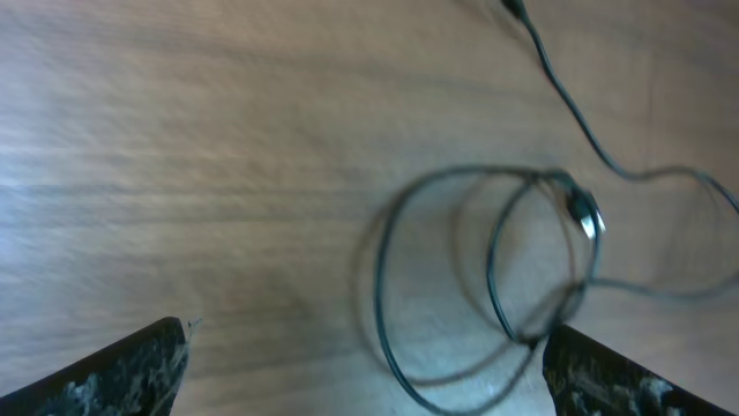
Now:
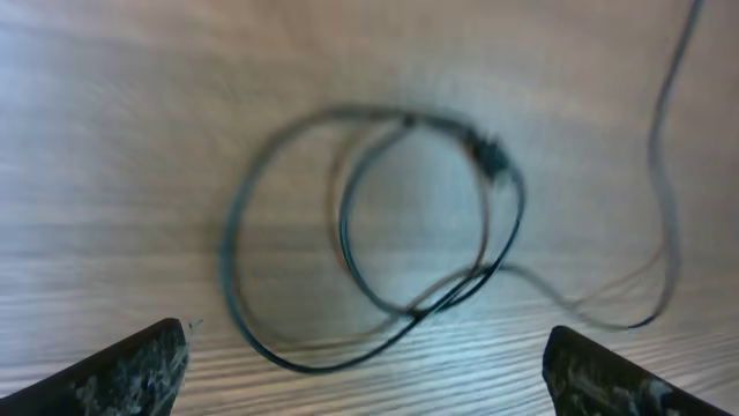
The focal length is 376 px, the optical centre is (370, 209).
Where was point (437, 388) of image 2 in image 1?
out of view
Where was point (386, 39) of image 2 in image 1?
[210, 142]
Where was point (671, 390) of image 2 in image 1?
on the gripper
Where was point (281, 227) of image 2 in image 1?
hidden
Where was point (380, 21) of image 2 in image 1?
[200, 125]
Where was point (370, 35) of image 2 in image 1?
[189, 141]
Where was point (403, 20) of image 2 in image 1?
[228, 120]
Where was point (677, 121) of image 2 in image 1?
[593, 168]
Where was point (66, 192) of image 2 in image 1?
out of view
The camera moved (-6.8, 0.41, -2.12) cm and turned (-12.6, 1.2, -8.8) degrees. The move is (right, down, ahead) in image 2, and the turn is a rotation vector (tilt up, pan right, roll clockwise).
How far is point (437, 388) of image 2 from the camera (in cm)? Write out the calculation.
In image 1: out of view, so can't triangulate
Estimated depth ≈ 23.5 cm
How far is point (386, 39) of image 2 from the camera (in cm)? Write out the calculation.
In image 1: (210, 142)
Lens distortion: small
With the camera's turn undone = (210, 142) rotated by (12.6, -1.2, 8.8) degrees = (208, 24)
Disparity in x = 208 − 386 = -178 px
Pixels from centre = 208 − 370 = -162 px
Depth = (focal length × move right − pixels from centre × move ahead) ÷ disparity = (376 × (-6.8) − (-162) × (-2.12)) ÷ (-178) = (-2556.8 − 343.44) ÷ (-178) = -2900.24 ÷ (-178) = 16.3 cm
